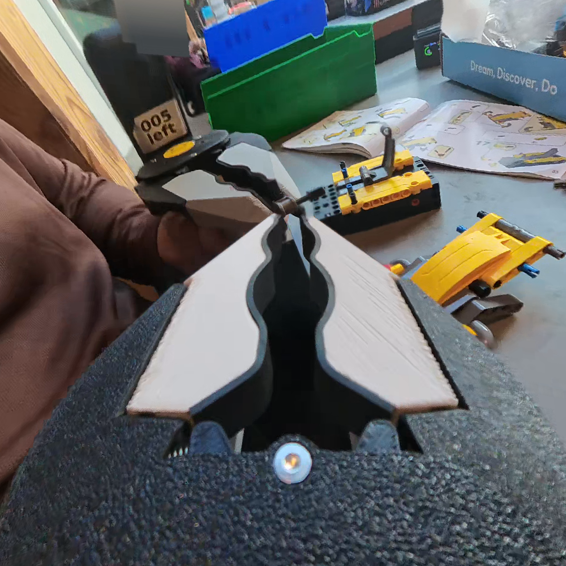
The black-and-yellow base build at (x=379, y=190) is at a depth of 0.26 m.
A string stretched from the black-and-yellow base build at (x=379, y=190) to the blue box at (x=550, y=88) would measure 0.20 m.
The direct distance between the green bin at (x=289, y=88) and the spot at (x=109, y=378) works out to 0.53 m.
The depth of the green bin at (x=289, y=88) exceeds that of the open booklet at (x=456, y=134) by 0.16 m.
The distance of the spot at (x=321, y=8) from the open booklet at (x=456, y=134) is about 0.58 m.
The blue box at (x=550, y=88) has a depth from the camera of 0.28 m.
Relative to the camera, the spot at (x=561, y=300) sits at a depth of 0.18 m.
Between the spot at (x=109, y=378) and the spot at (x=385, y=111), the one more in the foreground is the spot at (x=109, y=378).
